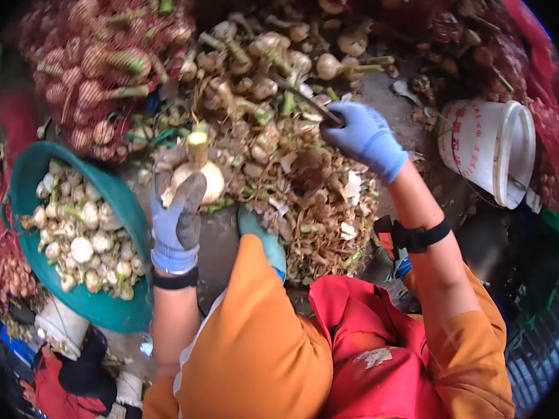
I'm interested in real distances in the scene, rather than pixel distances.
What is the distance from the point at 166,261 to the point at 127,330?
45.2cm

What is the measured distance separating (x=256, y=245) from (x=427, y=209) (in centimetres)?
26.7

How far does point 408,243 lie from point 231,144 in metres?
0.35

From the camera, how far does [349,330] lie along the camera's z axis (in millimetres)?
306

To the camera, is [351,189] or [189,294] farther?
[351,189]

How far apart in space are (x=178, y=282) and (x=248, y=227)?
0.23 meters

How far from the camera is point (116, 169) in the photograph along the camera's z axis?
0.41 m

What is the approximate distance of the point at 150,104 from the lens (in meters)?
0.29

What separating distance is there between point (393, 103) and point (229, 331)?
54.5 centimetres

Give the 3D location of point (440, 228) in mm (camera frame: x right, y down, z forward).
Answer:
(219, 25, 231)

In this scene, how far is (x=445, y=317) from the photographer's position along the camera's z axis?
0.19 m

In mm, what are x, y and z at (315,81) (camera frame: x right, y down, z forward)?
(75, -262, 377)

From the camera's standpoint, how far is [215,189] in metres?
0.23

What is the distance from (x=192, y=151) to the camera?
7.26 inches

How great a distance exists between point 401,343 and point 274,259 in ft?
1.03

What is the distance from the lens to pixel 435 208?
23.3cm

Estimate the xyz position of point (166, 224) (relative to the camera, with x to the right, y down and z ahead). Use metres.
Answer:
(-0.122, 0.017, 0.210)

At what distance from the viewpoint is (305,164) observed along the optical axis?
38.0 centimetres

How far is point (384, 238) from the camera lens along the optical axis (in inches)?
11.70

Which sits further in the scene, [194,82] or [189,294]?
[194,82]
